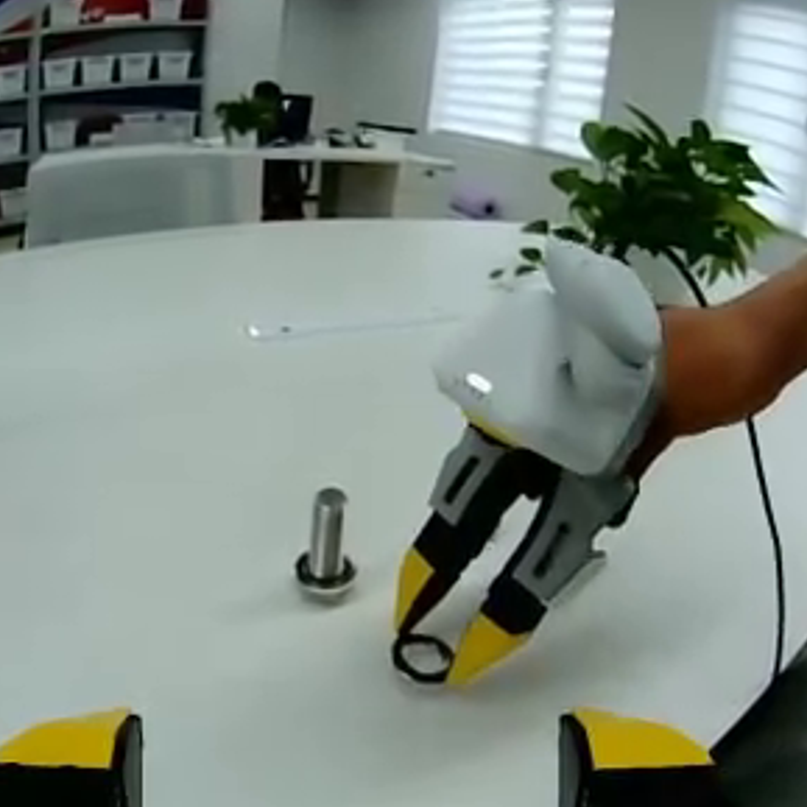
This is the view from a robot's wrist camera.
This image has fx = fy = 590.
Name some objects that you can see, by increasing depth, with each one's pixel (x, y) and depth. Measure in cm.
1. green potted plant: [646, 194], 81.8 cm
2. green potted plant: [244, 118], 276.8 cm

